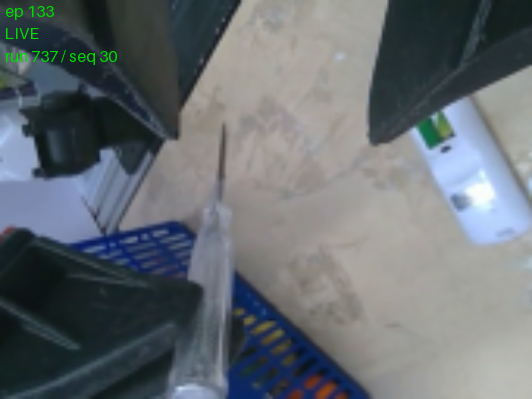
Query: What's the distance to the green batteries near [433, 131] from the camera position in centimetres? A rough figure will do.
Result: 32
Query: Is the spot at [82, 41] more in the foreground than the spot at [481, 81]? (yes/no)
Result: Yes
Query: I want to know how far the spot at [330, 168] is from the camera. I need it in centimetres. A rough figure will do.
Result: 42
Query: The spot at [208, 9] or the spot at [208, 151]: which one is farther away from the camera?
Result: spot at [208, 151]
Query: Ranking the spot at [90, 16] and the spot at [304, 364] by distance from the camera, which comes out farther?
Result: spot at [304, 364]
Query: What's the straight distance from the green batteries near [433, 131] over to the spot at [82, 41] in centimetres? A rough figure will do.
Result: 28
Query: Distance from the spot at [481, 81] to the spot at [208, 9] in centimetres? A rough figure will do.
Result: 41
